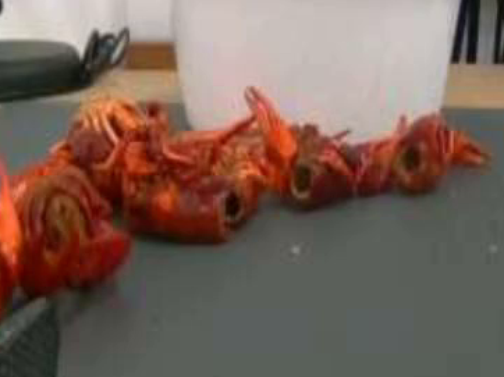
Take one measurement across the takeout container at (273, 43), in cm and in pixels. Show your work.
Real size ≈ 17.9 cm
Endpoints: (175, 39), (449, 52)
Size in the image = √((449 - 175)² + (52 - 39)²) = 274 px
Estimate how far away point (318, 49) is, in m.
0.399
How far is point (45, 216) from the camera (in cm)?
27.8
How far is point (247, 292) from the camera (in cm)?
27.5
